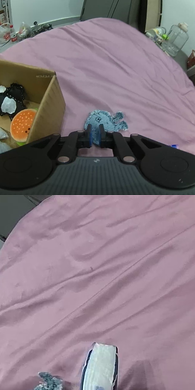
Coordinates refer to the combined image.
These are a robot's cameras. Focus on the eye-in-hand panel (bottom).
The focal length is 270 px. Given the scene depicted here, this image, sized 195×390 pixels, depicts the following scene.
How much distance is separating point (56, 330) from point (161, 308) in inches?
5.46

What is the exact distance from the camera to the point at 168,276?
0.808 ft

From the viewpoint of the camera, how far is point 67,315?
1.044 feet

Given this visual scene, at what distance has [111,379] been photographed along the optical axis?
0.133 metres

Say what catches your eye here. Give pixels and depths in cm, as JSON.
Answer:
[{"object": "white-and-blue soft tissue pack", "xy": [100, 377], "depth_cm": 13.3}]

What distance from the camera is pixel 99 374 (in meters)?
0.134

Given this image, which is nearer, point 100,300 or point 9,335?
point 100,300

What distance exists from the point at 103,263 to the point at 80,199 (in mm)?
204

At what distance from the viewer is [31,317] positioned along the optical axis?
1.241 ft

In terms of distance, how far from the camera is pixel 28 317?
0.384 metres

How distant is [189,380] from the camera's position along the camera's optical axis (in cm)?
17.9

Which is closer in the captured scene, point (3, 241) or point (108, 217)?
point (108, 217)

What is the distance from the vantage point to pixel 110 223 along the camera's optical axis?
37.3 cm

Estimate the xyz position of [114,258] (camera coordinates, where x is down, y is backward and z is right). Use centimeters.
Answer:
(-4.1, -32.1, 2.0)

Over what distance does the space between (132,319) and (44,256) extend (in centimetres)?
25.0

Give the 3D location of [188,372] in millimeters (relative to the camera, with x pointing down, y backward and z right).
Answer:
(57, -183, 67)

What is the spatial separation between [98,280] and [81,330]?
6.6 cm

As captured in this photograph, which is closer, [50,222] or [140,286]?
[140,286]
